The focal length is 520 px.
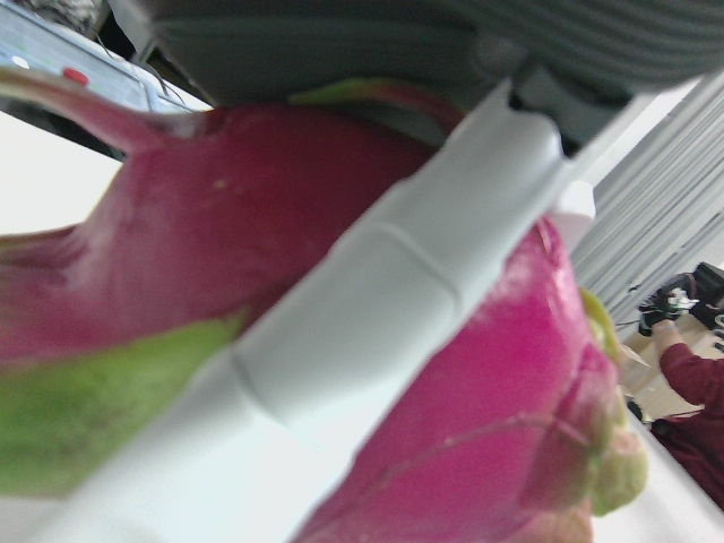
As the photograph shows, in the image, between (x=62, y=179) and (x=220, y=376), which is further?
(x=62, y=179)

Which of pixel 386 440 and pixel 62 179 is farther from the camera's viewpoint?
pixel 62 179

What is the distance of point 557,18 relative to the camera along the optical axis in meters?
0.06

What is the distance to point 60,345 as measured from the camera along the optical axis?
0.09 m

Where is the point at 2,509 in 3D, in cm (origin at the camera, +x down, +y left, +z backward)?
(10.9, 16.3, -23.5)

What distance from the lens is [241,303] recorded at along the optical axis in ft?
0.27

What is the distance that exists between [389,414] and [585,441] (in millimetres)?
39

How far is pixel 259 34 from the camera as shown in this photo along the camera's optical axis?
85mm

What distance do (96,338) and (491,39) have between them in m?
0.08

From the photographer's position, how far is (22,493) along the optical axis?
0.08 m

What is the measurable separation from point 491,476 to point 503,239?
0.144 ft

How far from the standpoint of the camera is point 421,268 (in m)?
0.07

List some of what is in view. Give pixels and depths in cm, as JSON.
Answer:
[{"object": "fruit", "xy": [283, 249], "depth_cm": 8.5}]

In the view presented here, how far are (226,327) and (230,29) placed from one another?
1.89 inches

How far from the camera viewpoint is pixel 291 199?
0.09 metres

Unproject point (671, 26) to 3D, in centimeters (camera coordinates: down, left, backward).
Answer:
(-3.0, -3.7, -6.3)

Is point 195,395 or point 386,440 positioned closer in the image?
point 195,395

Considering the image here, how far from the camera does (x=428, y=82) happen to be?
0.299ft
